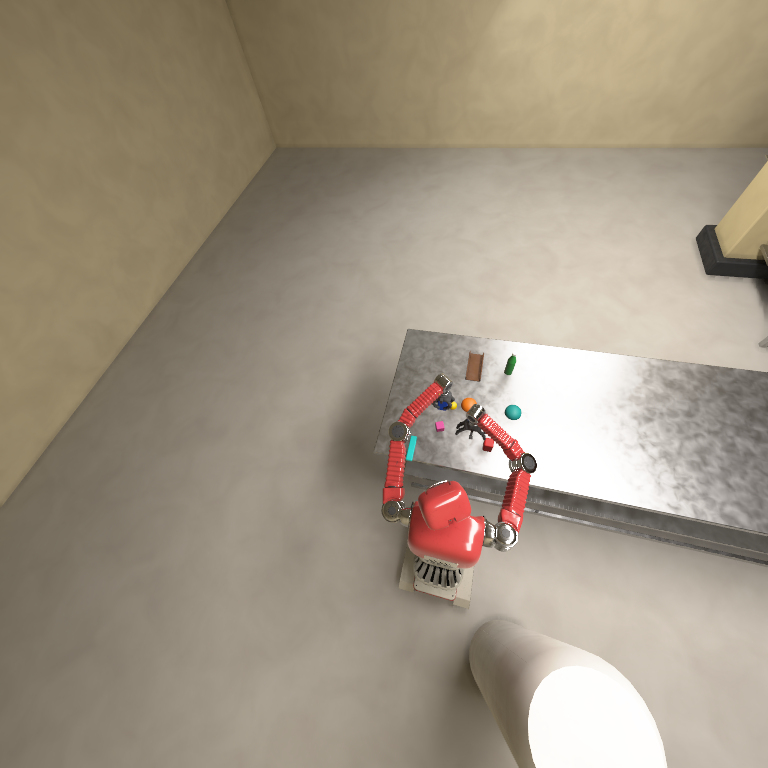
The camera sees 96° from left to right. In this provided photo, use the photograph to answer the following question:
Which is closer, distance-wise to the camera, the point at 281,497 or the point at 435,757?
the point at 435,757

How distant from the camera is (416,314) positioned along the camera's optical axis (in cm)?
378.7

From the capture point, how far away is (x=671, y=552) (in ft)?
7.85

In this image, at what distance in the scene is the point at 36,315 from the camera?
320.0 cm

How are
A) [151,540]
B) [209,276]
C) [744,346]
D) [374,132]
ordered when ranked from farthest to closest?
[374,132] → [209,276] → [744,346] → [151,540]

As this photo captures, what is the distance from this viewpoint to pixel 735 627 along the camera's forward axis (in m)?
2.15

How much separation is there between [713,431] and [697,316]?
2055mm

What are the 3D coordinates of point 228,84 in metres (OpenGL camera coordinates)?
(-2.237, 4.308, -4.946)

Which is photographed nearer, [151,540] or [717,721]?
[717,721]

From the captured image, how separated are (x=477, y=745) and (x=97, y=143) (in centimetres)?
587.7

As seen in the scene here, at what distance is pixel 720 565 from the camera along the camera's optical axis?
2323 mm

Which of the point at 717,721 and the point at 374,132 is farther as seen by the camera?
the point at 374,132

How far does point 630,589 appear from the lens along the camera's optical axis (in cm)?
231.3

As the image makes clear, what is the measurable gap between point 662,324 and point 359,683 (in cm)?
398.5

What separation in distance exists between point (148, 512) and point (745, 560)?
4435 mm

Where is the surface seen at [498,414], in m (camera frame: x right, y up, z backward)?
(0.719, -0.192, -2.160)

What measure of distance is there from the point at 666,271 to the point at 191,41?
20.540ft

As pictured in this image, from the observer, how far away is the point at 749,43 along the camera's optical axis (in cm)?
386.9

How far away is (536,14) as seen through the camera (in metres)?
4.08

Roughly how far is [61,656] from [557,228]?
618.9cm

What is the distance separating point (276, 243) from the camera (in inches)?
186.86

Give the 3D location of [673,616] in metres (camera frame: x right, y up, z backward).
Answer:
(1.865, -1.498, -2.215)

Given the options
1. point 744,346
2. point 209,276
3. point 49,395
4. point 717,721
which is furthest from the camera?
point 209,276
